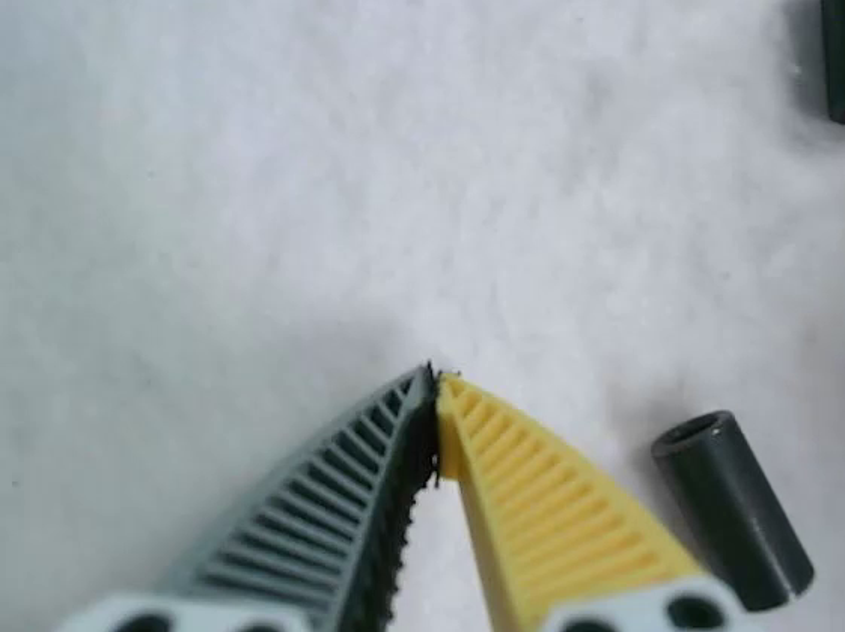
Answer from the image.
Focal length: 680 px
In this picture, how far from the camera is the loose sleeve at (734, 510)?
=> 128 millimeters
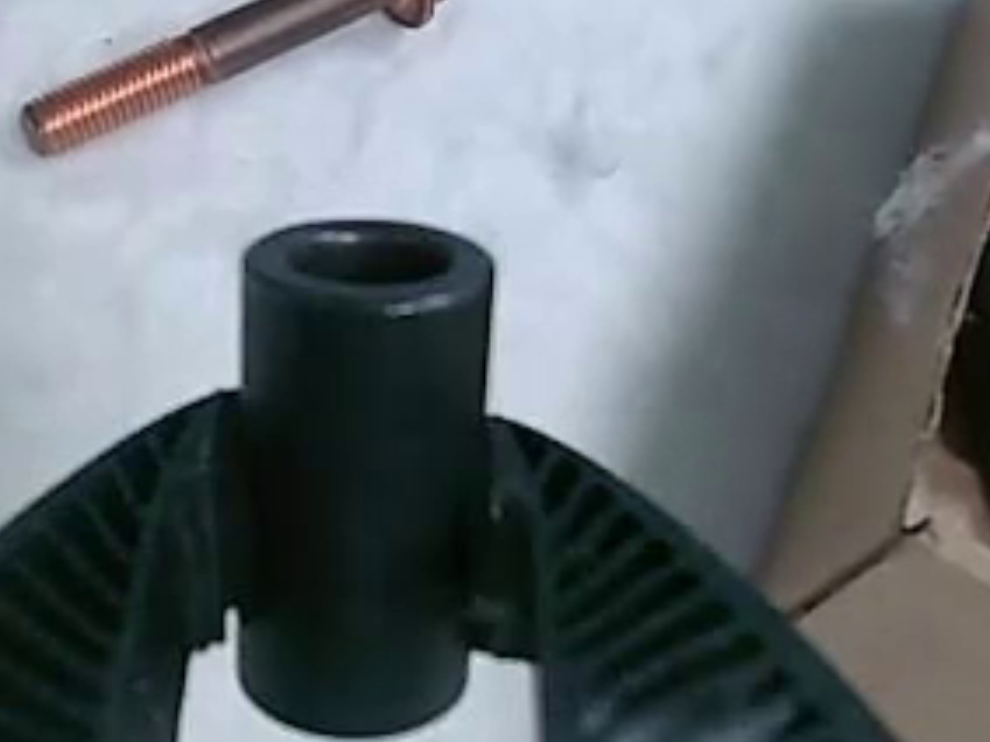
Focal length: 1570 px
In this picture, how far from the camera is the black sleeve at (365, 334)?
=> 120 millimeters
